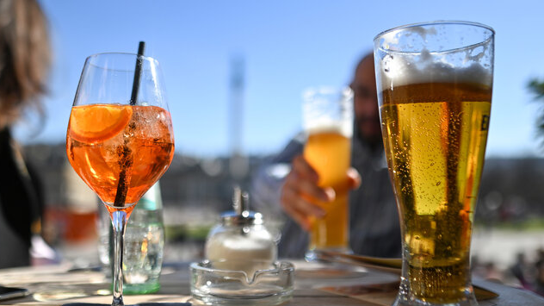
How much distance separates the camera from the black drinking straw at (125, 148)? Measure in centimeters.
53.4 centimeters
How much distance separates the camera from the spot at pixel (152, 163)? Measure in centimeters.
55.3 centimeters
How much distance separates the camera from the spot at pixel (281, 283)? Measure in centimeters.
59.6 centimeters
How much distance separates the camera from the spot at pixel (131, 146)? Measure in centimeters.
53.6 centimeters
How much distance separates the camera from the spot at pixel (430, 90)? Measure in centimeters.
49.3 centimeters
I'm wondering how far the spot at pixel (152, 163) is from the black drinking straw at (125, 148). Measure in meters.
0.029 meters
